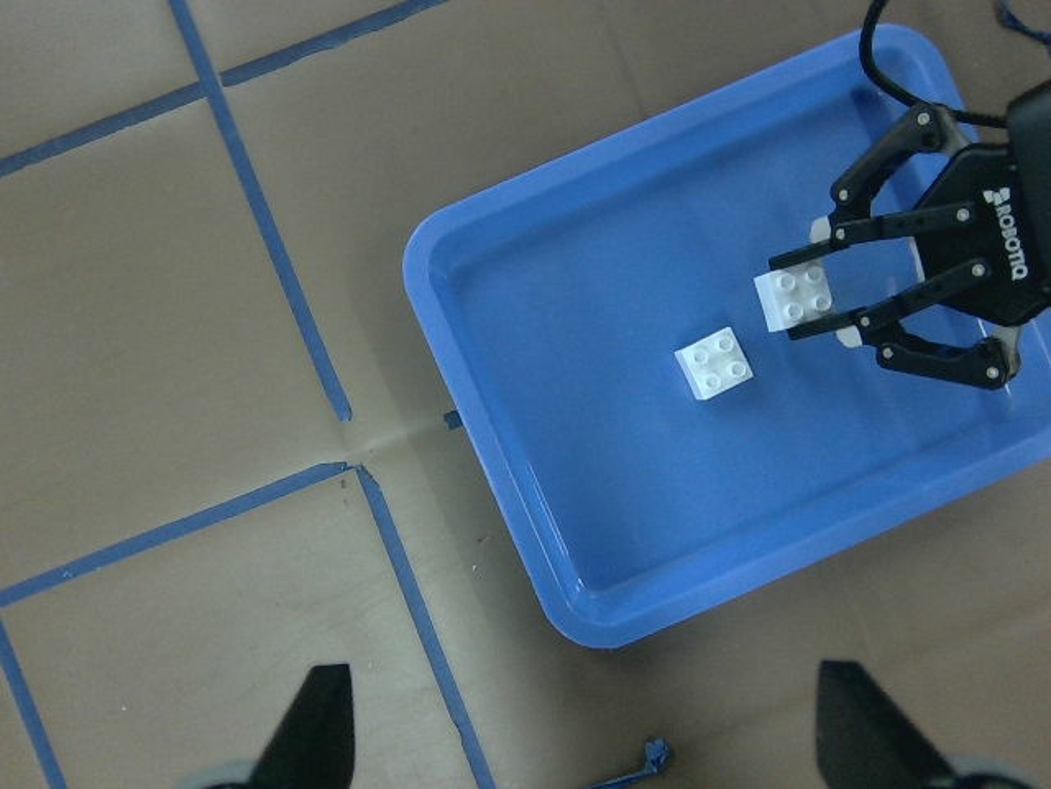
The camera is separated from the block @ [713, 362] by 17.5 inches.
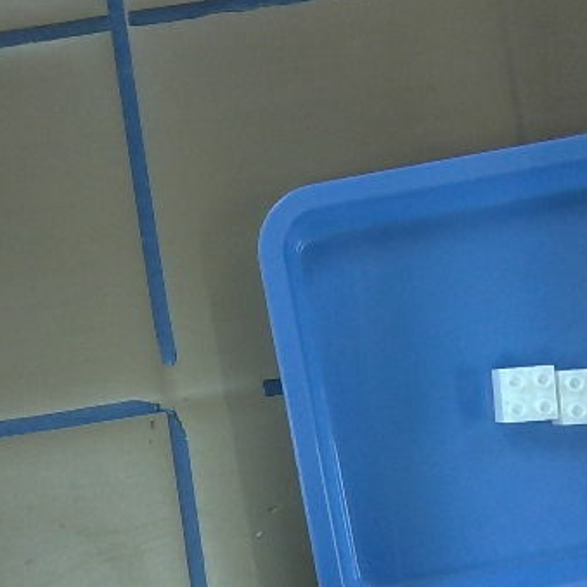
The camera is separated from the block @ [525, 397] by 18.5 inches.
